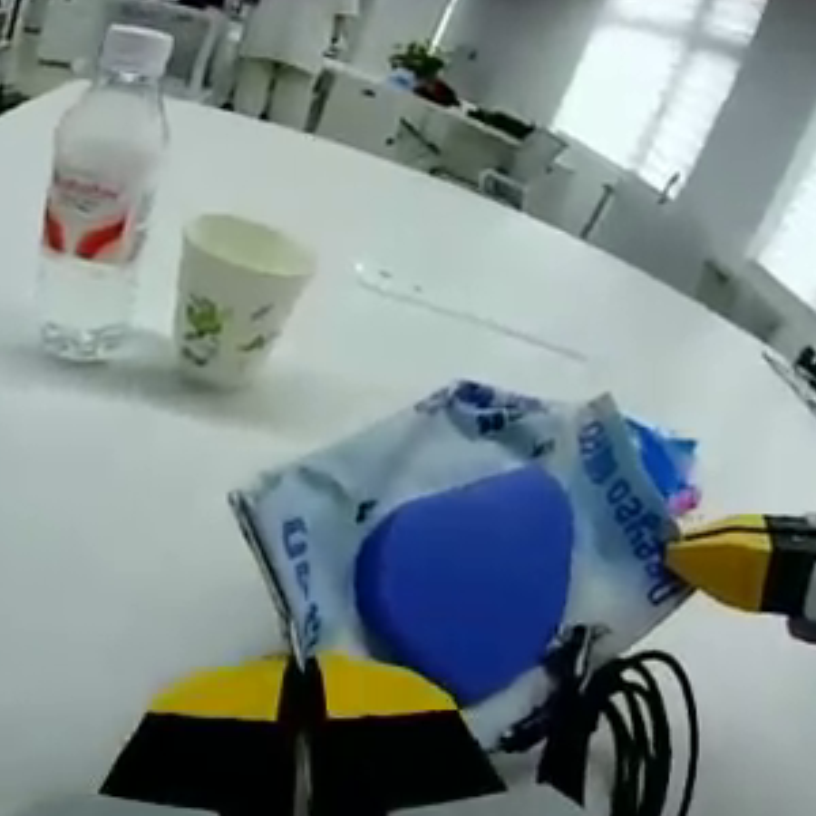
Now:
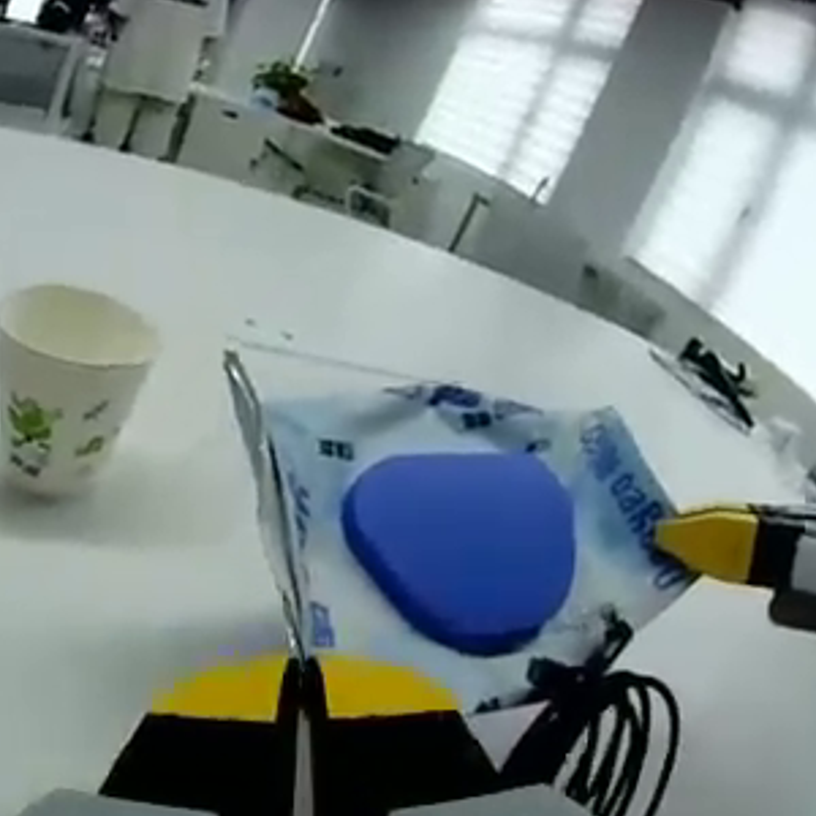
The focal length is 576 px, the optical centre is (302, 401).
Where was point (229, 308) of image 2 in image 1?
[365, 265]
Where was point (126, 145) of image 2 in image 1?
[265, 115]
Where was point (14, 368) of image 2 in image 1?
[197, 272]
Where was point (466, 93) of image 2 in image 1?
[599, 83]
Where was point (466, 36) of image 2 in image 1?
[599, 26]
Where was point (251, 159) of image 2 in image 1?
[387, 137]
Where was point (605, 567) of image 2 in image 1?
moved
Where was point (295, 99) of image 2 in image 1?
[431, 80]
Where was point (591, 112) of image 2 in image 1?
[721, 110]
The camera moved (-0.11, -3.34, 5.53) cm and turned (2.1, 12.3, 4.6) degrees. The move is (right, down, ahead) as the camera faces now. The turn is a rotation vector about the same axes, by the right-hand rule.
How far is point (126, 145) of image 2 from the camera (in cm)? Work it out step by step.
Same point in image 1: (265, 115)
Lens distortion: too large to triangulate
Depth ≈ 260.4 cm
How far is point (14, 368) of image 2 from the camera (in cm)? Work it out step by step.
Same point in image 1: (197, 272)
Lens distortion: too large to triangulate
Depth ≈ 20.9 cm
